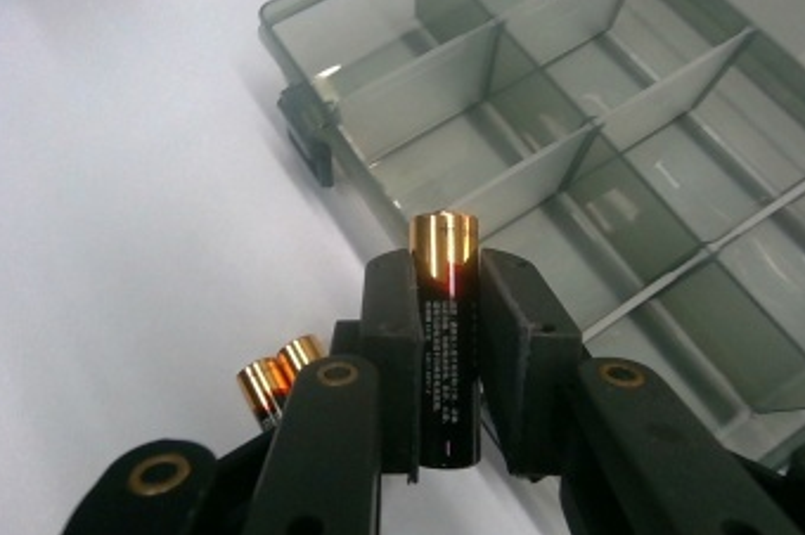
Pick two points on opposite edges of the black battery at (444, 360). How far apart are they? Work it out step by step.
Actual size ≈ 4.8 cm
Edges: (443, 211), (446, 467)
Size in pixels = √((446 − 443)² + (467 − 211)²) = 256 px
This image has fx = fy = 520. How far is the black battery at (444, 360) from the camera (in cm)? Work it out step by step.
Depth = focal length × actual size / size in pixels = 520 × 4.8 / 256 = 9.8 cm
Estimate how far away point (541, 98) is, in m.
0.169
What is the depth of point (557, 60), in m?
0.209
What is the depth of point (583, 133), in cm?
15.2
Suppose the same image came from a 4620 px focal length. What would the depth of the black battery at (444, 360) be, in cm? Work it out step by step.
Depth = focal length × actual size / size in pixels = 4620 × 4.8 / 256 = 86.6 cm
